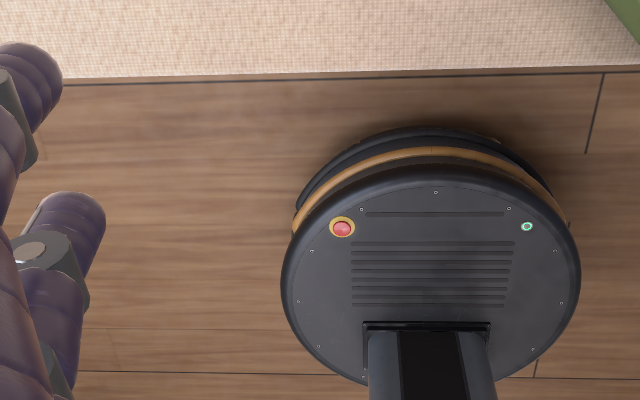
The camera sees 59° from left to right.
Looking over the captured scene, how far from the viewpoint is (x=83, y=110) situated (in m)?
1.241

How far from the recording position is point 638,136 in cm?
119.7

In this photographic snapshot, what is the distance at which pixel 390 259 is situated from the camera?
108.4 centimetres

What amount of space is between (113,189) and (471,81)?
84.6 cm

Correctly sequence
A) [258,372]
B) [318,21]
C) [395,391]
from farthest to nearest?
[258,372] > [395,391] > [318,21]

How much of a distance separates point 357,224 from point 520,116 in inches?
17.18

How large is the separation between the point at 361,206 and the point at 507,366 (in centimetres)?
51.7

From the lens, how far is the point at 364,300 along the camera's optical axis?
1.145m

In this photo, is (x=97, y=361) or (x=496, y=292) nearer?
(x=496, y=292)

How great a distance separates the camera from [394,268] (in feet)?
3.593

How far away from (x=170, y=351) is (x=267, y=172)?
26.90 inches

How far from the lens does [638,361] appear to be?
1557 mm

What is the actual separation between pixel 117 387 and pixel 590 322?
137.5 cm

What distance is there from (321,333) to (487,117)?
57.1 centimetres

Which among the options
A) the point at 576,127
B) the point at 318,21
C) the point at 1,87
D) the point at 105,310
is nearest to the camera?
the point at 1,87

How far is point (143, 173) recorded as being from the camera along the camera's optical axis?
1321 mm

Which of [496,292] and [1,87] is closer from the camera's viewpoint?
[1,87]

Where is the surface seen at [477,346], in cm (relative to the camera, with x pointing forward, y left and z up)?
(112.1, -30.9, -28.7)

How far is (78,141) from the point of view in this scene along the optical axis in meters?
1.284

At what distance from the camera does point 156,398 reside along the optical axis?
1768 millimetres

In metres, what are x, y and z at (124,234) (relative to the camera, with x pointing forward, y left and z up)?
(1.422, 0.487, -0.086)

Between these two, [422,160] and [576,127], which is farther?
[576,127]

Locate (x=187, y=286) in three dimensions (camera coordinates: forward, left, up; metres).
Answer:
(1.505, 0.349, -0.228)
